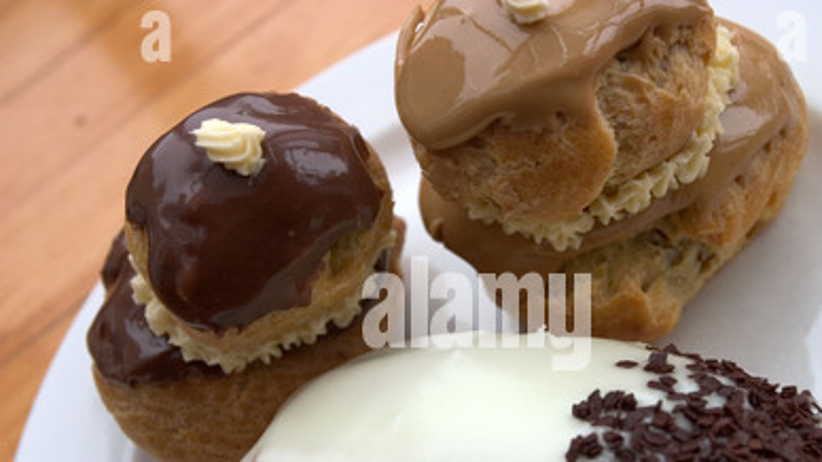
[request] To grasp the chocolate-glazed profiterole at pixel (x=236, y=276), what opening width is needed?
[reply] 1.8 in
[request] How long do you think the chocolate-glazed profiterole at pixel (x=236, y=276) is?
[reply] 2.5 in
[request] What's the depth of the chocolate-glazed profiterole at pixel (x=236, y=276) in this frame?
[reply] 9.5 in
